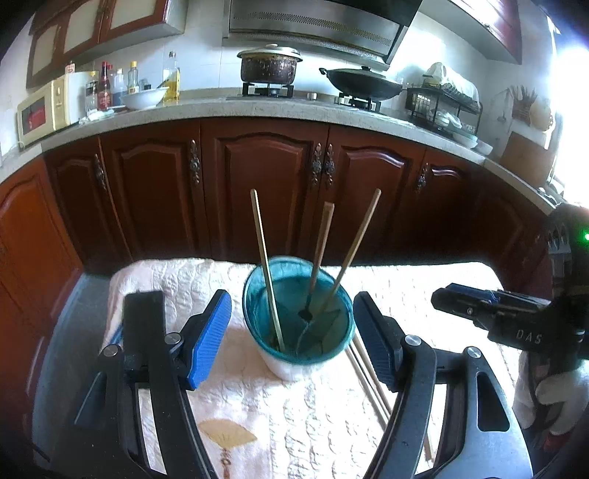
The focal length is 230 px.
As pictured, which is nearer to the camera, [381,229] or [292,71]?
[292,71]

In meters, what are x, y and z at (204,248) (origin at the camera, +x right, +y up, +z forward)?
(-0.356, -0.029, 0.884)

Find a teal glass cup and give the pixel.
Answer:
[298,324]

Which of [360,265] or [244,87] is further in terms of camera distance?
[360,265]

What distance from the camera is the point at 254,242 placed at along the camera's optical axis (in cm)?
90.2

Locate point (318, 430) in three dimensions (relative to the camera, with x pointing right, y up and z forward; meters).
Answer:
(0.035, -0.243, 0.215)

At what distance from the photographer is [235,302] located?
1.106 feet

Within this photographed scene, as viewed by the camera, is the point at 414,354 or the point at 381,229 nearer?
the point at 414,354

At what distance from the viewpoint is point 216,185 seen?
727 mm

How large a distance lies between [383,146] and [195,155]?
2.086 feet

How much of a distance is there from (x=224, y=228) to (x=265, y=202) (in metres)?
0.190

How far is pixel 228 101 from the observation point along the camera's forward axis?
54.8cm

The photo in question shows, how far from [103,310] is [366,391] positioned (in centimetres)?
114.1

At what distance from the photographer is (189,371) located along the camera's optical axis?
6.4 cm

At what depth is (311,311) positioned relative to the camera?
278 millimetres

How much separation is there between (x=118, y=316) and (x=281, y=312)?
0.277m

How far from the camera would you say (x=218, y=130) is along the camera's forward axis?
61.1 cm

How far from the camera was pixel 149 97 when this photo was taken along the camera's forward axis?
539mm
